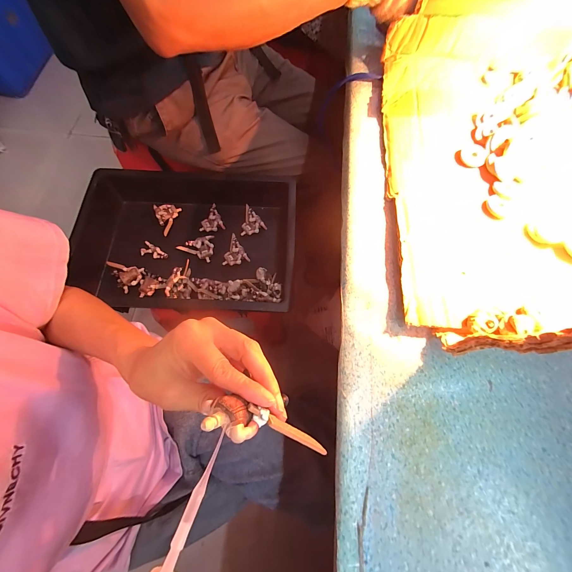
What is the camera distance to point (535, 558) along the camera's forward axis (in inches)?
7.09

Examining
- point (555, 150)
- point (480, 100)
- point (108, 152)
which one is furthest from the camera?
point (108, 152)

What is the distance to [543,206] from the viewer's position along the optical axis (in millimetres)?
263

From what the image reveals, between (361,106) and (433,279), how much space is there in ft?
0.820

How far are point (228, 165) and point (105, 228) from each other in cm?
32.3

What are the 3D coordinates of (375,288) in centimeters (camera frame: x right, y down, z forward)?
(8.8, 0.3, 24.7)

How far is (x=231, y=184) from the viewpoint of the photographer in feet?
1.907

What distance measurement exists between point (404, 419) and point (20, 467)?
11.89 inches

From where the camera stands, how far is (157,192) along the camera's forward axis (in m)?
0.604

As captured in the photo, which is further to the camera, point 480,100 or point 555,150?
point 480,100

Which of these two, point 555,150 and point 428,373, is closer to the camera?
point 428,373

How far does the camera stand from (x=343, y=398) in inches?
8.52

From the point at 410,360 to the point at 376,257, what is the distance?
0.337 ft

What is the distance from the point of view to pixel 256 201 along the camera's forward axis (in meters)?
0.632

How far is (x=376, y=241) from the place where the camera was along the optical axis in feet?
0.871

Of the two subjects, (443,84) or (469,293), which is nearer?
(469,293)

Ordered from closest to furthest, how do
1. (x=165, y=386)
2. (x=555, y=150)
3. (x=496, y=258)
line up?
(x=165, y=386) → (x=496, y=258) → (x=555, y=150)

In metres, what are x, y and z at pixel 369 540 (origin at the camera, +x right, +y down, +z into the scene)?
(0.061, 0.186, 0.184)

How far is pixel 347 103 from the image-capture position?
338 mm

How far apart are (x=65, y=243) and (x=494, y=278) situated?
444 millimetres

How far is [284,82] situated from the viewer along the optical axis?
60.7cm

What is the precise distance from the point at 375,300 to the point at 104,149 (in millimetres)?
1790

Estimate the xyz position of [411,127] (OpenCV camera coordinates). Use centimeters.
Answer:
(15.0, -19.0, 30.3)
